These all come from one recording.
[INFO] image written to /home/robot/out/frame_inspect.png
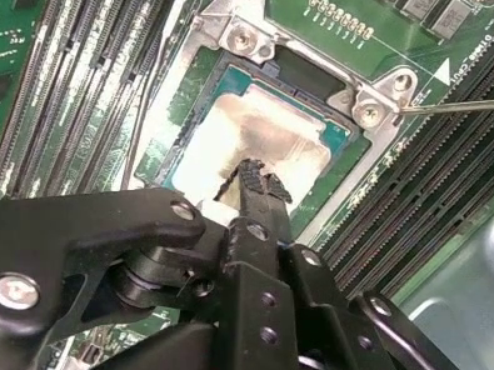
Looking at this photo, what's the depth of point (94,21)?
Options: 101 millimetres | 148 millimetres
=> 148 millimetres
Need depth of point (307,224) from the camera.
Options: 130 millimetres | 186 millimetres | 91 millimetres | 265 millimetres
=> 186 millimetres
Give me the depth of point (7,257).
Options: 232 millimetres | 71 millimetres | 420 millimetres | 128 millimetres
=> 71 millimetres
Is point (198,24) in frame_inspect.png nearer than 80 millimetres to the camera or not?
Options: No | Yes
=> No
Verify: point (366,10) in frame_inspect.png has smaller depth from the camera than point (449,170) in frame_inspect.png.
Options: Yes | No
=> Yes
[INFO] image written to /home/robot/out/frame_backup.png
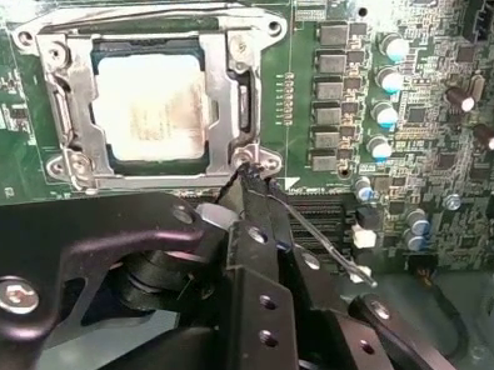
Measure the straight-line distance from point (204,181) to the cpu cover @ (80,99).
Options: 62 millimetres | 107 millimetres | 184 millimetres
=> 62 millimetres
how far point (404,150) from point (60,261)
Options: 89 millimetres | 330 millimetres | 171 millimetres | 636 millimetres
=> 171 millimetres
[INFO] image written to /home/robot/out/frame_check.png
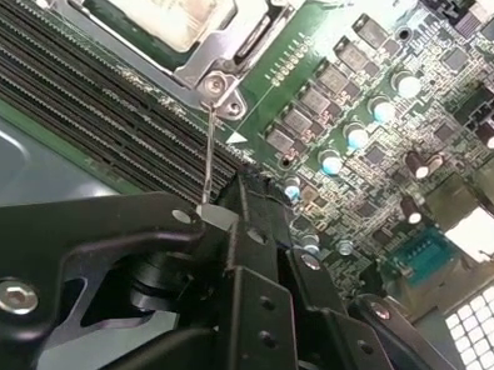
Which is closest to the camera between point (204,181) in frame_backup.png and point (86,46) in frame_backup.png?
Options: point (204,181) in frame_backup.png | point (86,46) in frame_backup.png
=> point (86,46) in frame_backup.png
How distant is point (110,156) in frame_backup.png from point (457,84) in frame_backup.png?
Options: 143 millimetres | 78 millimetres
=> 143 millimetres
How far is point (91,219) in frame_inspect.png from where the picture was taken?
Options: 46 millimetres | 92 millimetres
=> 92 millimetres
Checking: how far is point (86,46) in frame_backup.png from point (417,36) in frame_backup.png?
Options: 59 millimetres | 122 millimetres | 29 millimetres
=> 122 millimetres
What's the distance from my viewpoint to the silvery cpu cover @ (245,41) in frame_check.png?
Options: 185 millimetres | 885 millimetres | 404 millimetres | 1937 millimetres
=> 185 millimetres
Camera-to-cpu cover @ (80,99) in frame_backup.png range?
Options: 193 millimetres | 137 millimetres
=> 193 millimetres
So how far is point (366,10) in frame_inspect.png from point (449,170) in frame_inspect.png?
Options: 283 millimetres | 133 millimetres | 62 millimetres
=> 62 millimetres
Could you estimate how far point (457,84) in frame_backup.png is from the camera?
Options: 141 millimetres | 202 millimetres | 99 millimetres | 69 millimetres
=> 202 millimetres
